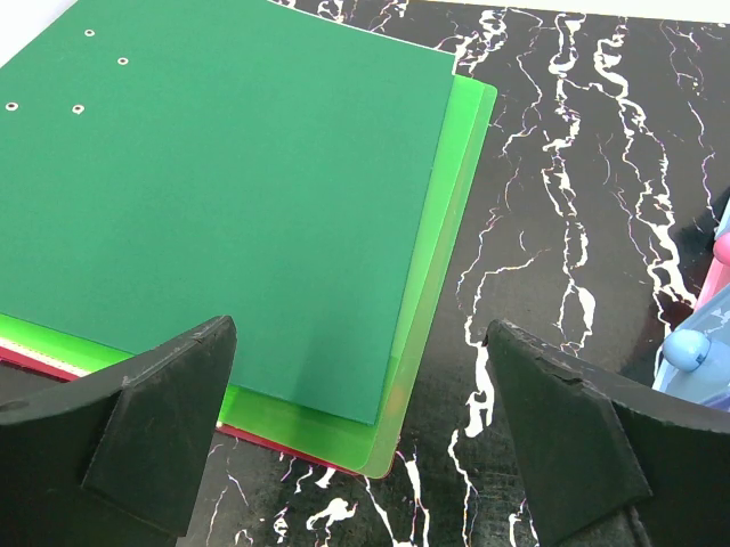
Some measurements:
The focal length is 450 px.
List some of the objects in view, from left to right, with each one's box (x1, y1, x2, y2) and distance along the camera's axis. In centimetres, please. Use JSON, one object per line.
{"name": "dark green folder", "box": [0, 0, 495, 476], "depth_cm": 22.0}
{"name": "bright green plastic folder", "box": [0, 0, 453, 425], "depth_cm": 26.6}
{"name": "bright green plastic folder", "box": [0, 76, 496, 476], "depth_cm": 21.5}

